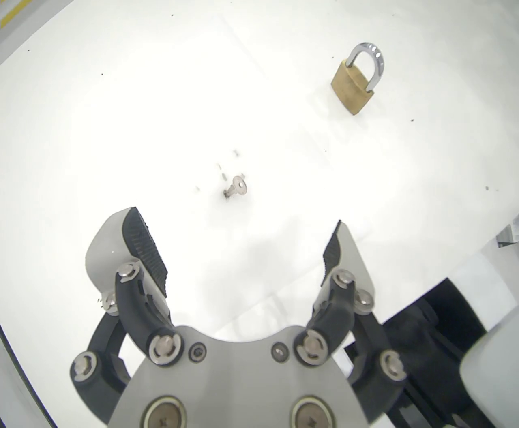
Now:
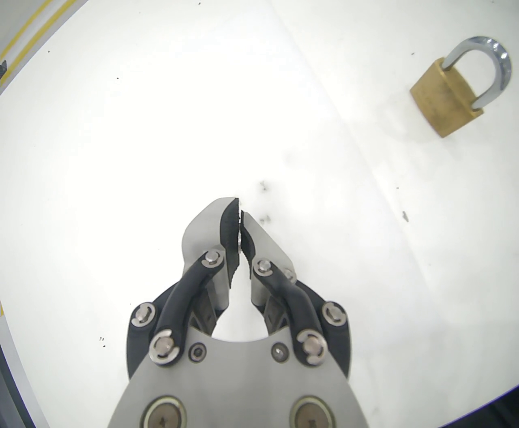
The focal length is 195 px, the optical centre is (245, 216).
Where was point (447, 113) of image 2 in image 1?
[352, 96]
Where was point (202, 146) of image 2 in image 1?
[181, 127]
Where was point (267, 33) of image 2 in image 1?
[226, 40]
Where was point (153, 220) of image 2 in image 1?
[141, 190]
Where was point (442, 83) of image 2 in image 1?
[347, 76]
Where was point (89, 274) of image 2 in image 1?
[82, 245]
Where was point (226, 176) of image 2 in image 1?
[202, 150]
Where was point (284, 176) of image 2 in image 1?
[247, 148]
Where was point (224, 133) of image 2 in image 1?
[198, 117]
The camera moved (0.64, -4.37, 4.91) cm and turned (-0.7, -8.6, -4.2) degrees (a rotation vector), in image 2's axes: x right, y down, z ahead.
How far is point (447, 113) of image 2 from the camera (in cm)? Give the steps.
Match in image 1: (352, 96)
Lens distortion: too large to triangulate
Depth by eye ≈ 12.2 cm
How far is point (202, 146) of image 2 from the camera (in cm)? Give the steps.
Match in image 1: (181, 127)
Lens distortion: small
Corrected for the turn = (181, 127) rotated by (0.7, 8.6, 4.2) degrees = (218, 124)
Shift in y = 124 - 146 = -22 px
Pixels from centre = 124 - 216 = -92 px
Depth = (focal length × move down - pixels from centre × move ahead) / shift = (195 × (-4.37) - (-92) × 4.91) / (-22) = (-852.15 - (-451.72)) / (-22) = -400.43 / (-22) = 18.2 cm
